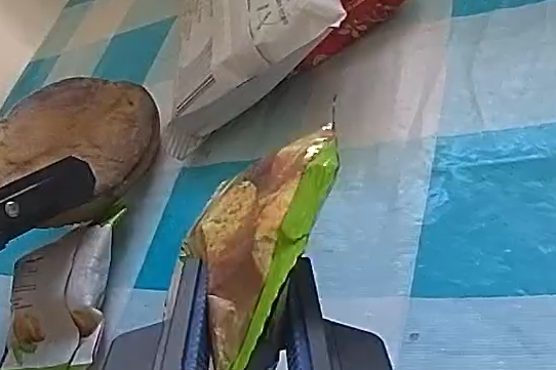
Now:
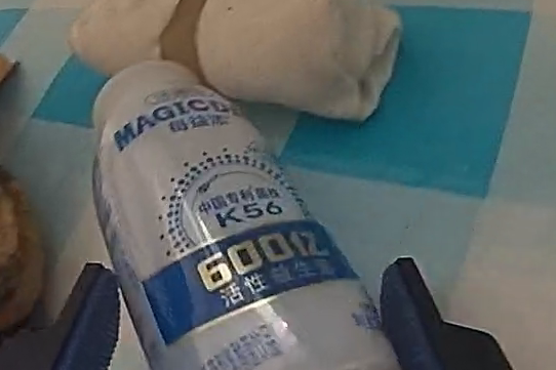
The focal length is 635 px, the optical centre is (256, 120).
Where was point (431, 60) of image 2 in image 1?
out of view
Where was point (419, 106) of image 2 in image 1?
out of view
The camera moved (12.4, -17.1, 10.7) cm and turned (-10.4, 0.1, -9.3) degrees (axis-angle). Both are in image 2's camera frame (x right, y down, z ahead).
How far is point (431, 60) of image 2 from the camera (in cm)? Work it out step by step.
Same point in image 1: out of view, so can't triangulate
Depth by eye ≈ 15.9 cm
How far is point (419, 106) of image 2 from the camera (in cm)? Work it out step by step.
Same point in image 1: out of view, so can't triangulate
Depth by eye ≈ 15.3 cm
